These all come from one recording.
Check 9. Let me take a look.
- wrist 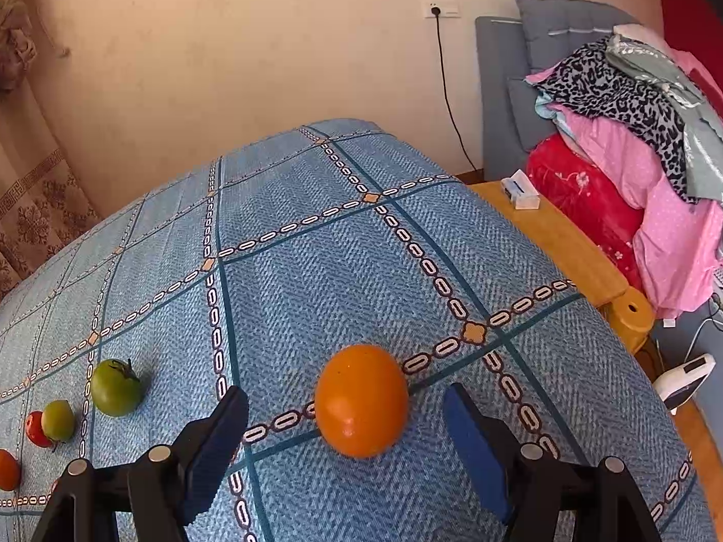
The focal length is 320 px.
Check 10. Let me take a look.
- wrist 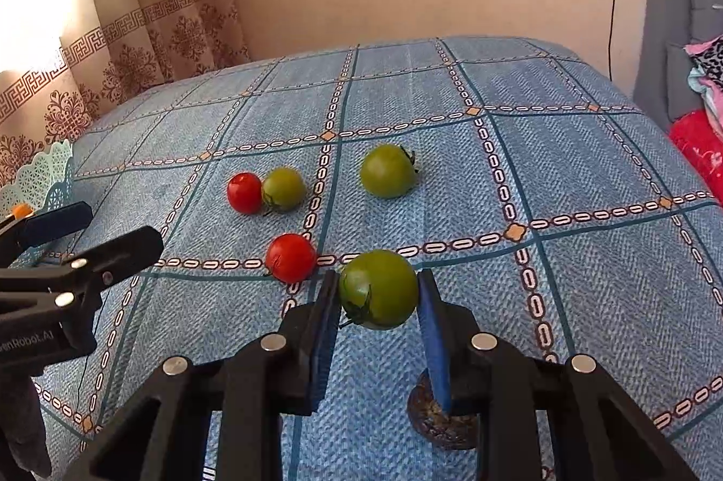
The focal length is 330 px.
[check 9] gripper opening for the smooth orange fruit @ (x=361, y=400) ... 0.035 metres
